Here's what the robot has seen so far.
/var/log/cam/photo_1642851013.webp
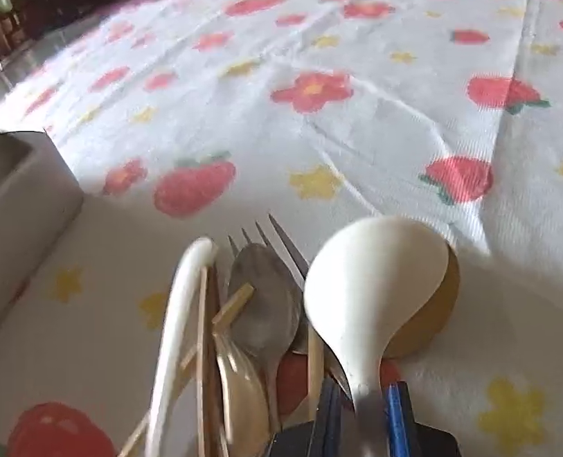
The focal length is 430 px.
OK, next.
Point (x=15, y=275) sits 0.217 meters from the camera.
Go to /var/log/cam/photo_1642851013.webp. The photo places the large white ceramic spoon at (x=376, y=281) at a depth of 0.130 meters.
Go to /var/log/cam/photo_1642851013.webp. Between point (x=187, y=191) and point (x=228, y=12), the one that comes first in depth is point (x=187, y=191).
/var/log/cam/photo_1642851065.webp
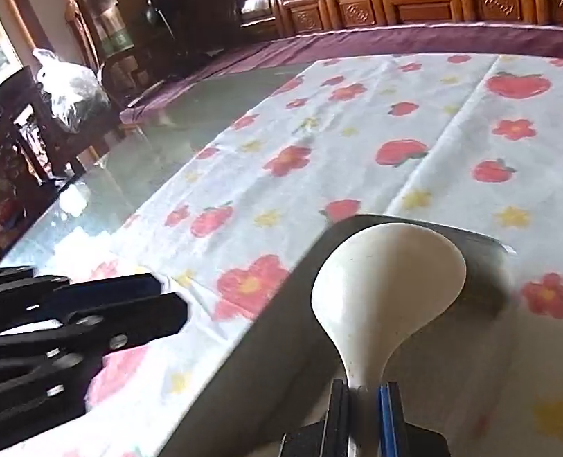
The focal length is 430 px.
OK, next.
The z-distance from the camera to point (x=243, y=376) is 0.223 meters.
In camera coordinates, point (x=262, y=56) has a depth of 1.392 meters.
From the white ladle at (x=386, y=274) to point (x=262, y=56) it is 1.405 meters.
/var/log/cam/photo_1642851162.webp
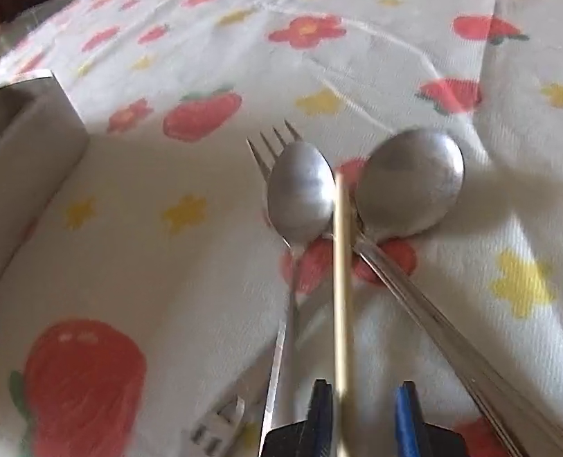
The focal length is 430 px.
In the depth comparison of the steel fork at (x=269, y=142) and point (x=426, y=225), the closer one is point (x=426, y=225).
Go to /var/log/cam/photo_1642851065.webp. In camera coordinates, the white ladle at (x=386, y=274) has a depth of 0.130 meters.
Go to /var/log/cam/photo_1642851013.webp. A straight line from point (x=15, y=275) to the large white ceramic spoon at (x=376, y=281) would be 0.209 meters long.
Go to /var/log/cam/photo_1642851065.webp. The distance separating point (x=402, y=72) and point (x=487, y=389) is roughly 0.490 meters.
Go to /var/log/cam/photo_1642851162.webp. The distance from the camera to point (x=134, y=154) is 0.240 meters.
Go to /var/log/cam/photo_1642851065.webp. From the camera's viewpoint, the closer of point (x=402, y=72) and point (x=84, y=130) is point (x=402, y=72).
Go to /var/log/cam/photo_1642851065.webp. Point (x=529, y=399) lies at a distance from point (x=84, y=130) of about 1.857 meters.
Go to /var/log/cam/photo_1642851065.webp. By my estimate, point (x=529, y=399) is 0.181 meters from the camera.
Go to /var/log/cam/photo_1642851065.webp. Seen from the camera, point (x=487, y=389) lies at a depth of 0.194 meters.
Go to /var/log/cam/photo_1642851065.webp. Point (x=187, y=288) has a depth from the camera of 0.368 meters.
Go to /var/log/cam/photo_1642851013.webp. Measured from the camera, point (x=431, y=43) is 0.306 meters away.
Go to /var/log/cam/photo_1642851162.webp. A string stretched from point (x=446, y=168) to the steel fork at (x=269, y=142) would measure 0.093 meters.
